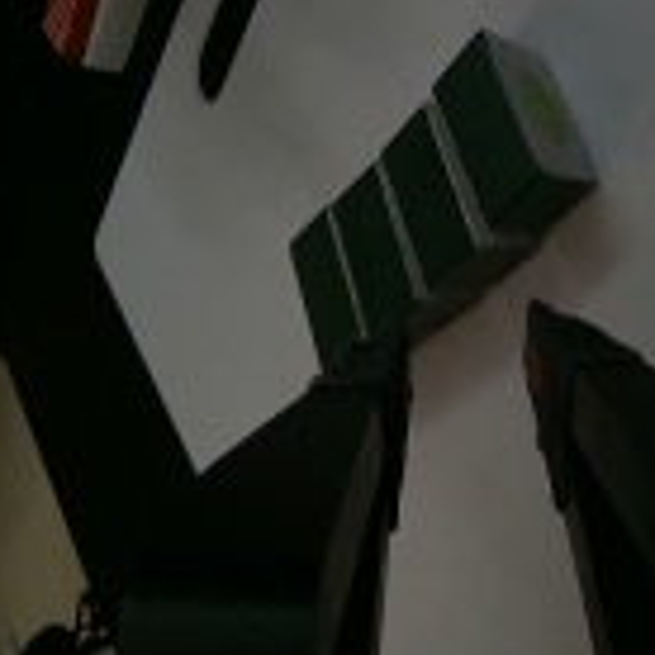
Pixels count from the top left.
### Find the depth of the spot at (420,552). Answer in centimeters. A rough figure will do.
Approximately 27 centimeters

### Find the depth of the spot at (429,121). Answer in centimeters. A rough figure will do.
Approximately 22 centimeters

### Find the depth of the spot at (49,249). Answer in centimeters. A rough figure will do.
Approximately 47 centimeters

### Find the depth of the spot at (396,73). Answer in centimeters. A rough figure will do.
Approximately 27 centimeters

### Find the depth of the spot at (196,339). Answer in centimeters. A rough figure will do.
Approximately 36 centimeters

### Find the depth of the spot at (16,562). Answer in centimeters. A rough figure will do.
Approximately 254 centimeters

